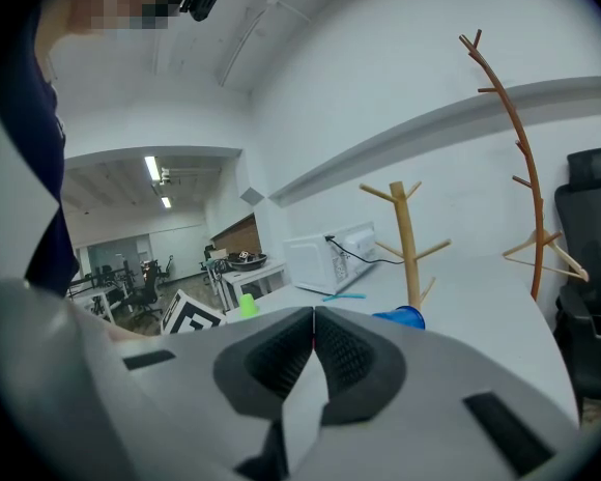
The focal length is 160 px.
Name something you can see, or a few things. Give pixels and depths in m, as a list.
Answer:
- blue cup (404, 316): 0.193 m

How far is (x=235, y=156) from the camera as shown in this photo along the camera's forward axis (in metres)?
1.790

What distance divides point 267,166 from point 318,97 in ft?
2.999

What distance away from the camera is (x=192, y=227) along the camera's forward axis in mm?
5117

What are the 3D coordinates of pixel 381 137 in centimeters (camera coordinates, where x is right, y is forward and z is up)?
(46.8, 73.1, 60.3)

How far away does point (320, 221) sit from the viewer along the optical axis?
1.401 m

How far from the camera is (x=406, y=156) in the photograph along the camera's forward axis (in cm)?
72.7

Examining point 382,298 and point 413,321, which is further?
point 382,298

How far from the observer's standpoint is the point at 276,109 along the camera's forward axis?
1344 millimetres

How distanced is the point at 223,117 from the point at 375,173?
6.276ft

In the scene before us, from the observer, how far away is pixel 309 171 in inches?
46.74

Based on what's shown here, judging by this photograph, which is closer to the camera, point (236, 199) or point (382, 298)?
point (382, 298)

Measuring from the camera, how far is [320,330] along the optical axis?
9.9cm

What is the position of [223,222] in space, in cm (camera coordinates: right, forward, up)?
(-194.5, 374.5, 43.6)

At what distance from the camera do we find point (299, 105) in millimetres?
1087

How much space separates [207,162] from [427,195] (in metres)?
4.063

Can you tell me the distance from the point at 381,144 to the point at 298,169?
2.297ft

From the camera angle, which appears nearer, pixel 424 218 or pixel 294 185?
pixel 424 218
